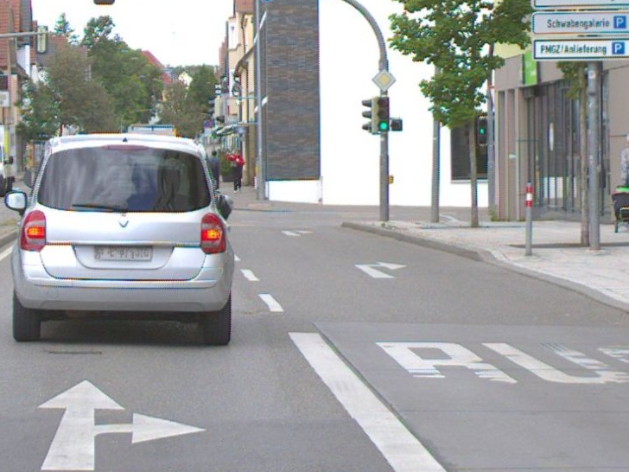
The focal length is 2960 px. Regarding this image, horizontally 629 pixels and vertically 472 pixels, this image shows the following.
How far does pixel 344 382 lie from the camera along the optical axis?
63.3ft

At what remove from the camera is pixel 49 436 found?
599 inches

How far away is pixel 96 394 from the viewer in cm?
1777

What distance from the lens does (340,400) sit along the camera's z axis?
1758 centimetres

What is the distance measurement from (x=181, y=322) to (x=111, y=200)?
127 cm

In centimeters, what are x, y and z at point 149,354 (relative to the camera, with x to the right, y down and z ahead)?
(-118, 84, 2119)

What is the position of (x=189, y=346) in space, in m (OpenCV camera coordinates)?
(-0.93, 0.82, 22.14)

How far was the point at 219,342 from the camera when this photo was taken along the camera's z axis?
22.8 m

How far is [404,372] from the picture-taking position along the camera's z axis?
1993 cm

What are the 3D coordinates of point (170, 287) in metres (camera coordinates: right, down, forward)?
(-1.03, 0.37, 21.25)

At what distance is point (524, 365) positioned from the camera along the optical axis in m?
20.5

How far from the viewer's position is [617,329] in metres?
25.4

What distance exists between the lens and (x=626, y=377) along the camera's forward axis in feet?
64.5
